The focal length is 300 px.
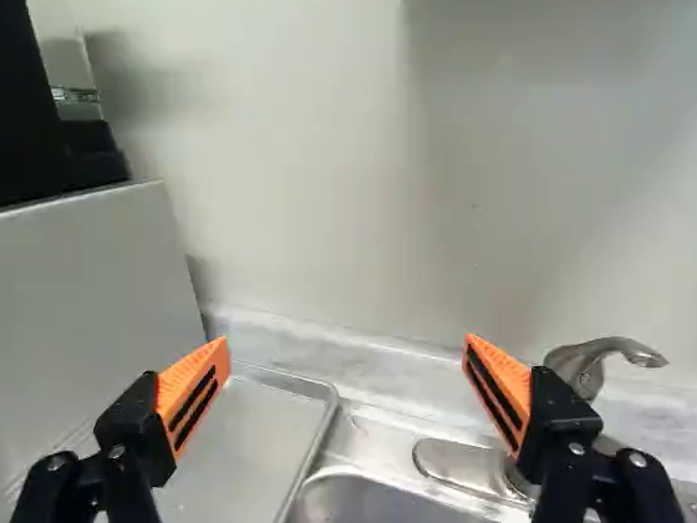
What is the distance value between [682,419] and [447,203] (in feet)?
1.271

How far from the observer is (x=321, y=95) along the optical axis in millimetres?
355

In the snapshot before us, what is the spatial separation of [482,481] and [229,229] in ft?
1.581

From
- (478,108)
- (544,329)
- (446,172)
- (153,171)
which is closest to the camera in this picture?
(478,108)

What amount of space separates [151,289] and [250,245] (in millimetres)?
148

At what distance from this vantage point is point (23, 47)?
25.8 cm

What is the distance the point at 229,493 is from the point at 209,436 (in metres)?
0.093

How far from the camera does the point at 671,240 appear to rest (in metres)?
0.307

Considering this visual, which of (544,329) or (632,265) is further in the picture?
(544,329)

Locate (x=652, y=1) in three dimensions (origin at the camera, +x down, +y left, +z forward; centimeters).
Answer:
(-21.9, -25.6, 24.9)

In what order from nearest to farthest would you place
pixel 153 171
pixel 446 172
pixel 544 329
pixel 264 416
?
pixel 446 172
pixel 544 329
pixel 264 416
pixel 153 171

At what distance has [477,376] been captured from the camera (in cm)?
16.0

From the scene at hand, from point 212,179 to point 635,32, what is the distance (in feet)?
1.613

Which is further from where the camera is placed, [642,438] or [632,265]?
[642,438]

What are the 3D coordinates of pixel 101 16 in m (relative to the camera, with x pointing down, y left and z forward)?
(-0.328, 0.331, 0.395)

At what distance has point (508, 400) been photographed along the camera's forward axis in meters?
0.127

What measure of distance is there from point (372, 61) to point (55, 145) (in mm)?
335

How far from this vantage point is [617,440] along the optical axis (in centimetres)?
37.0

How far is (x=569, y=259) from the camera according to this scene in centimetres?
34.3

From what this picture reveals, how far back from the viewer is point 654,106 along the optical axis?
0.275m

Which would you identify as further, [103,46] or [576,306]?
[103,46]

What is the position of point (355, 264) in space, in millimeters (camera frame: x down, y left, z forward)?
(6, -10, 426)

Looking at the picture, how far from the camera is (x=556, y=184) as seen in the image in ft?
1.051
